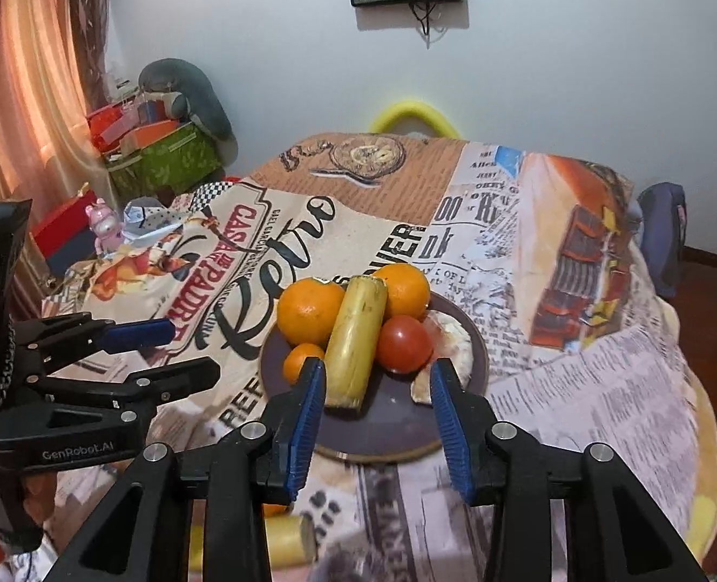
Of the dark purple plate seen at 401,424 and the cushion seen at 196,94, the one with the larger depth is the cushion.
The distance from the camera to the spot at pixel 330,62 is 43 inches.
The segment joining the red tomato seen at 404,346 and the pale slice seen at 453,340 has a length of 2 inches.
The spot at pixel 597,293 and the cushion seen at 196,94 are 64 inches apart.
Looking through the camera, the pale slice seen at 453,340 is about 11 inches away.
